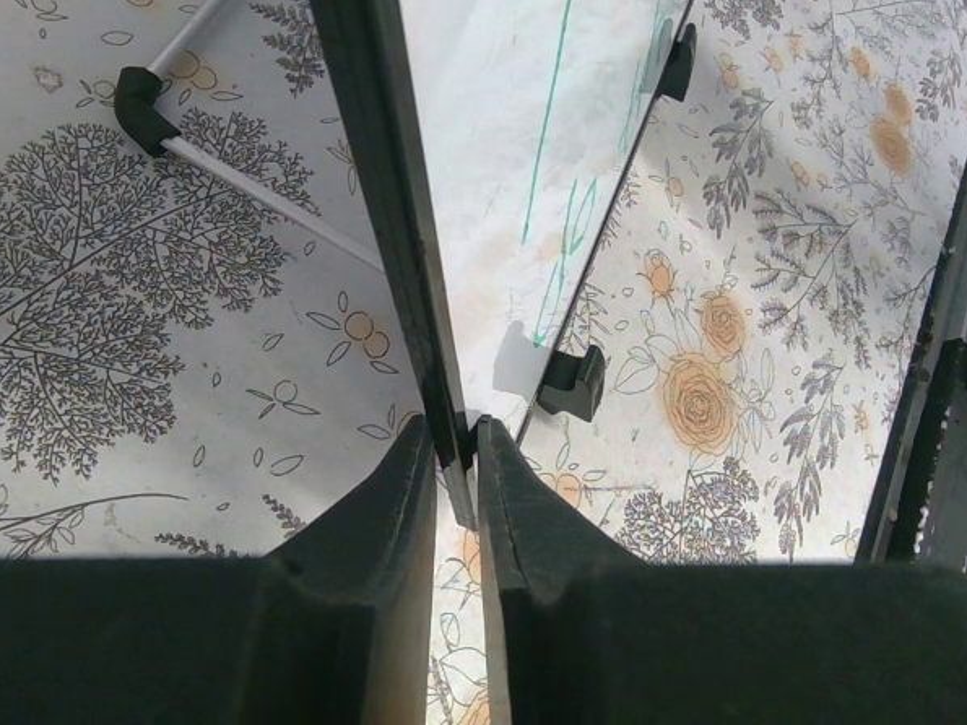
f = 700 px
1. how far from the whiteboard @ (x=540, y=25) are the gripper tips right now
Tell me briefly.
Close to 84 mm.
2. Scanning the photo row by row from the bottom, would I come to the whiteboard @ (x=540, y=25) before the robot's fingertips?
No.
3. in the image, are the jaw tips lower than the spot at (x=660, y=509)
No.
